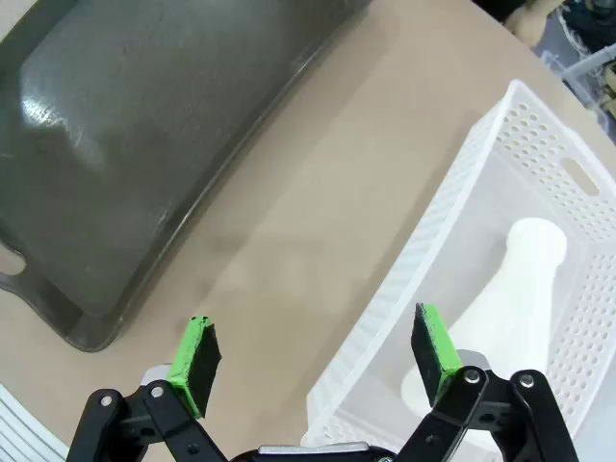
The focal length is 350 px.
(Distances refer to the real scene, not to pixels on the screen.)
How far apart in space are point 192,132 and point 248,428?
0.750ft

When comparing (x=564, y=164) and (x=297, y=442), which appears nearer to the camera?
(x=297, y=442)

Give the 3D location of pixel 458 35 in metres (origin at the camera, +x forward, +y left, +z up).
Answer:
(0.290, -0.153, 0.210)

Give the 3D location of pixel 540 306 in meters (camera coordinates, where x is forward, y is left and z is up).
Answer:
(0.211, -0.167, -0.047)

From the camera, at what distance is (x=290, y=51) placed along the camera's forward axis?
260mm

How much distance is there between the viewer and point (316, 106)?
26.3cm

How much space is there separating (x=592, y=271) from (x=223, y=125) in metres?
0.376

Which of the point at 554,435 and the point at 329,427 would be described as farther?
the point at 329,427

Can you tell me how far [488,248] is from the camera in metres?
0.275

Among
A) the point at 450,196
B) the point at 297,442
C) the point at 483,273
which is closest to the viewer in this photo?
the point at 450,196

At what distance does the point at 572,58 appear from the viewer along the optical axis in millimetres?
1462

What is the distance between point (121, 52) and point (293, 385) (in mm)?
309

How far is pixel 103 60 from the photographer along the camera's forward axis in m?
0.238

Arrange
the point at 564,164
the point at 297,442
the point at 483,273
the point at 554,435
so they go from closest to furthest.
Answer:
the point at 554,435 → the point at 297,442 → the point at 483,273 → the point at 564,164

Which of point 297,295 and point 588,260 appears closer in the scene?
point 297,295

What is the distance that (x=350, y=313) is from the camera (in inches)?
10.01

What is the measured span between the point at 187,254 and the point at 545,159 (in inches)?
11.99

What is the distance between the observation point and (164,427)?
0.079 meters

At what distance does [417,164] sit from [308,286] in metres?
0.131

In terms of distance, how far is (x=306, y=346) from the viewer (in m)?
0.248

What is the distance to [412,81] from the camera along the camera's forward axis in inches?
10.91

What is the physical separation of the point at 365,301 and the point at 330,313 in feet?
0.090

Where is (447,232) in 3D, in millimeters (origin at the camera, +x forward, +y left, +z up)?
(191, -80, 5)
